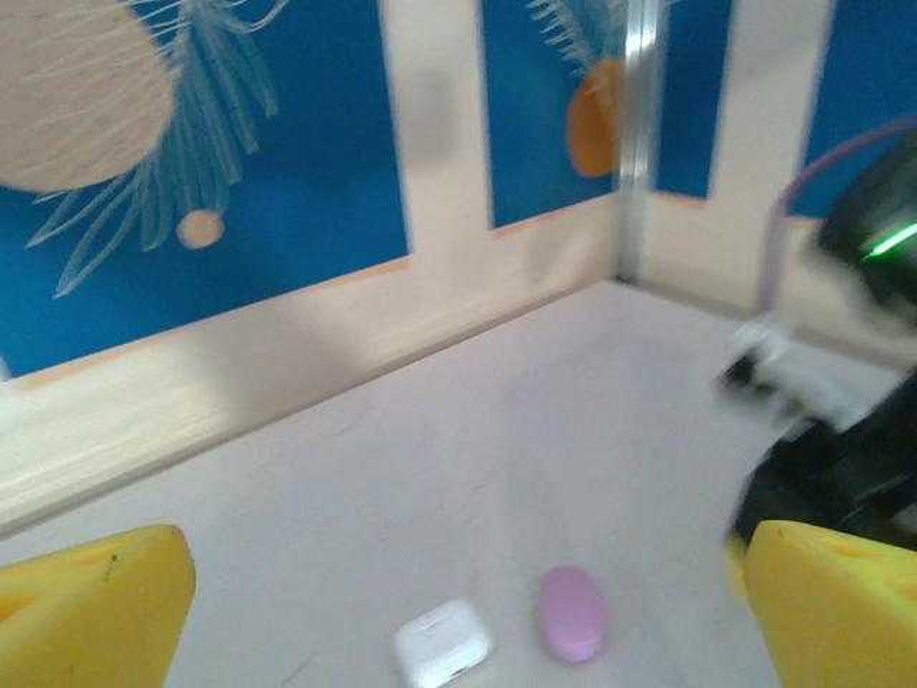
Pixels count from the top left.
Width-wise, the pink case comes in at 1.6 inches.
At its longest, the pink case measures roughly 2.3 inches.
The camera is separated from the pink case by 14.5 inches.
